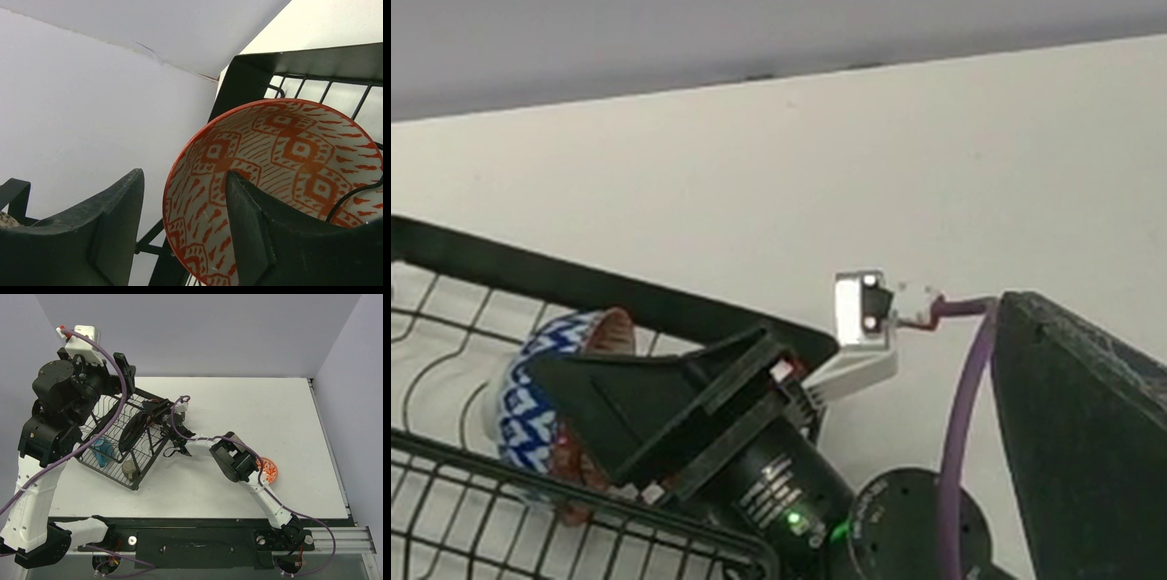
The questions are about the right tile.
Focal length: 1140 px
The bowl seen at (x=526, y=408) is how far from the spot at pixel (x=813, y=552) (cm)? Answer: 16.5
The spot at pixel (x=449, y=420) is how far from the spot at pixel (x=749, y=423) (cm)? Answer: 21.8
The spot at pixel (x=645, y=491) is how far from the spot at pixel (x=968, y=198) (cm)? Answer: 36.1
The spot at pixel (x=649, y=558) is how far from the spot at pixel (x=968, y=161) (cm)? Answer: 36.3
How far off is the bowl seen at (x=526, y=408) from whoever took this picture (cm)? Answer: 56.8
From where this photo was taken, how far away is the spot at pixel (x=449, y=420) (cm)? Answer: 64.7
